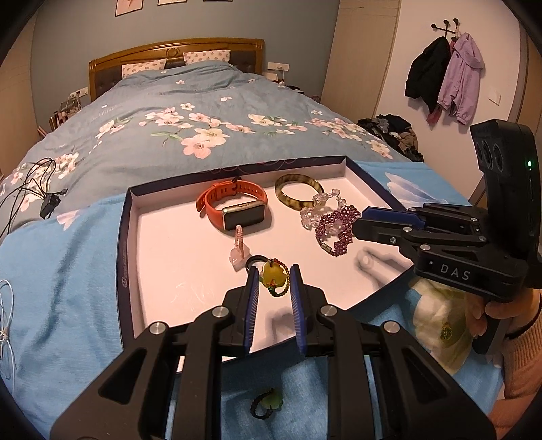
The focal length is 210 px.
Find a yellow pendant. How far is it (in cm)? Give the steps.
Location: (271, 276)
Opposite edges: (264, 287), (287, 268)
Span in pixels = √((287 − 264)² + (287 − 268)²) = 30 px
Real span ≈ 1.8 cm
Depth = focal length × real span / span in pixels = 210 × 1.8 / 30 = 12.6 cm
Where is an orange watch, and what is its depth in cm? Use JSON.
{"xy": [237, 210], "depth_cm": 18.8}
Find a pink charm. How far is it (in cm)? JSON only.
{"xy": [239, 252], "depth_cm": 17.1}
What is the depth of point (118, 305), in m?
0.10
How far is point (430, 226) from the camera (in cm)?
14.9
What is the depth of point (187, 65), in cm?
133.6
